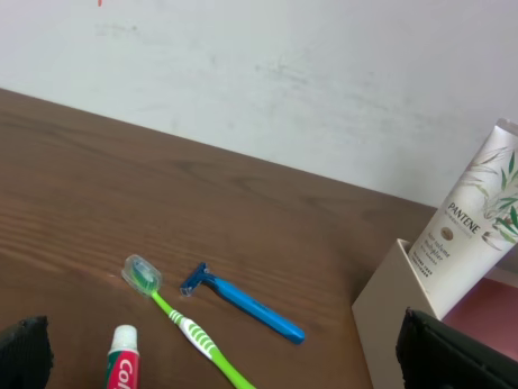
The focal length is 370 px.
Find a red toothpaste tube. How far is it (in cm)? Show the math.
Location: (123, 358)
Edge pixels: (107, 364), (138, 366)
Size in pixels = √((138 - 107)² + (366 - 364)²) = 31 px
Actual size ≈ 1.9 cm
Depth = focal length × actual size / size in pixels = 370 × 1.9 / 31 = 22.7 cm
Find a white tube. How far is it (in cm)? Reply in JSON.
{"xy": [515, 181], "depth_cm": 24.1}
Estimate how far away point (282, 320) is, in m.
0.32
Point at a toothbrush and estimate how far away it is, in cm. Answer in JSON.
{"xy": [141, 274], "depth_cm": 31.5}
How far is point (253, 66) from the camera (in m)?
0.55
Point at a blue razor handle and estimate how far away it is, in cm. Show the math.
Location: (241, 299)
Edge pixels: (206, 277), (302, 339)
Size in pixels = √((302 - 206)² + (339 - 277)²) = 114 px
Actual size ≈ 9.8 cm
Depth = focal length × actual size / size in pixels = 370 × 9.8 / 114 = 31.8 cm
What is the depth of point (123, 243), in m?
0.36
